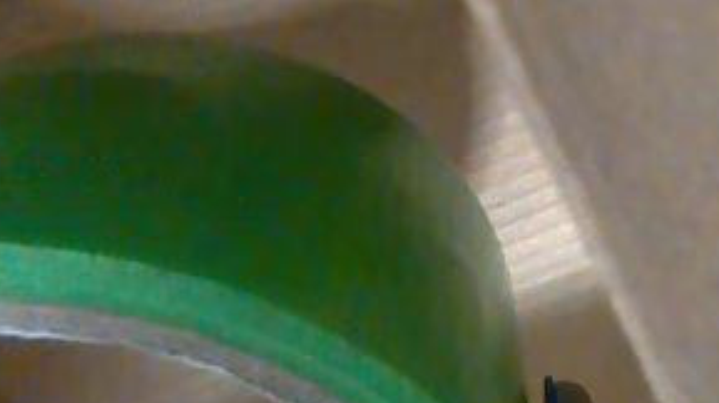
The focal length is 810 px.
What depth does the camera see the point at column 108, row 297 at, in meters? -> 0.069 meters
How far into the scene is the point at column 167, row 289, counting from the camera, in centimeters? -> 6.9 centimeters
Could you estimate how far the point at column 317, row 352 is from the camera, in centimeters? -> 7.0 centimeters
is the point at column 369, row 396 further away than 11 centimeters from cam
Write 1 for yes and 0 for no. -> 0
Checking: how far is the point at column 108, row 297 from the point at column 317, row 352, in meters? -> 0.017 meters
